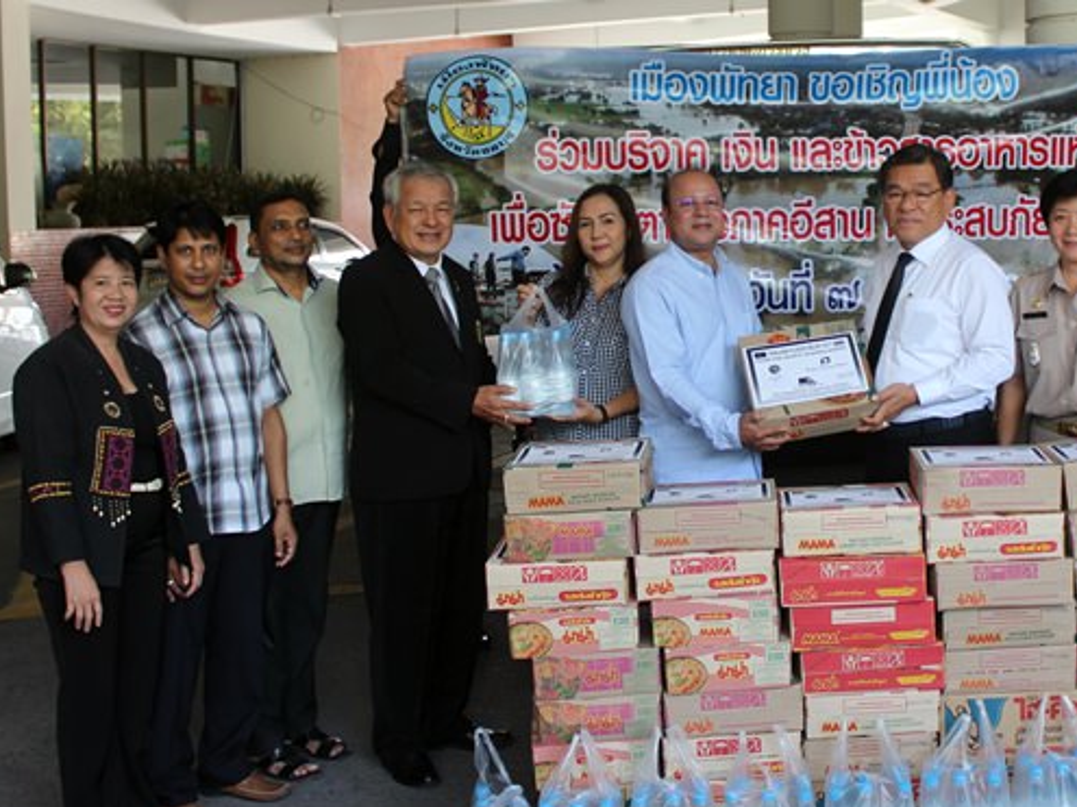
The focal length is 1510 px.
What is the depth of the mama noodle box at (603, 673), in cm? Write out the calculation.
Edges: (532, 680), (661, 669)
Real span ≈ 34.8 cm
Span in pixels = √((661 − 532)² + (680 − 669)²) = 129 px
Depth = focal length × real span ÷ span in pixels = 1510 × 34.8 ÷ 129 = 407.3 cm
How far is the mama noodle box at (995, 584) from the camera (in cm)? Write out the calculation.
Edges: (933, 587), (1074, 581)
Real span ≈ 38.7 cm
Span in pixels = √((1074 − 933)² + (587 − 581)²) = 141 px
Depth = focal length × real span ÷ span in pixels = 1510 × 38.7 ÷ 141 = 414.4 cm
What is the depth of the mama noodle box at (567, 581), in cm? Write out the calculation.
Edges: (485, 577), (629, 577)
Real span ≈ 38.4 cm
Span in pixels = 629 − 485 = 144 px
Depth = focal length × real span ÷ span in pixels = 1510 × 38.4 ÷ 144 = 402.7 cm
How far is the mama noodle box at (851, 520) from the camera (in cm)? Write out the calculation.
Edges: (780, 522), (922, 518)
Real span ≈ 38.3 cm
Span in pixels = √((922 − 780)² + (522 − 518)²) = 142 px
Depth = focal length × real span ÷ span in pixels = 1510 × 38.3 ÷ 142 = 407.3 cm
